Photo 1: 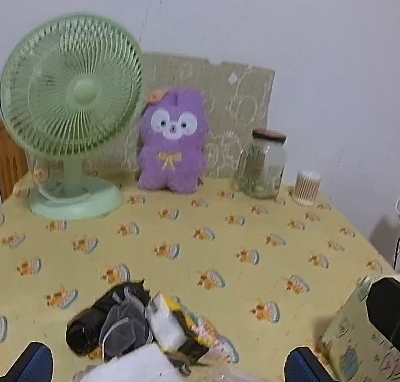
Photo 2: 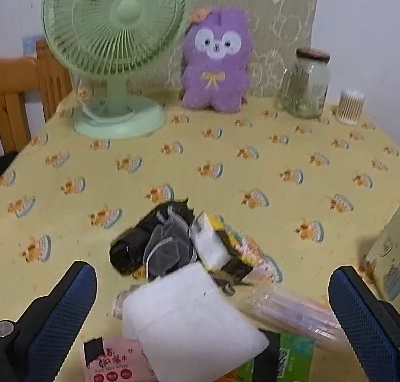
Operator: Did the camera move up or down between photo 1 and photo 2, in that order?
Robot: Down
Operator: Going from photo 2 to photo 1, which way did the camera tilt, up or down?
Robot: Up
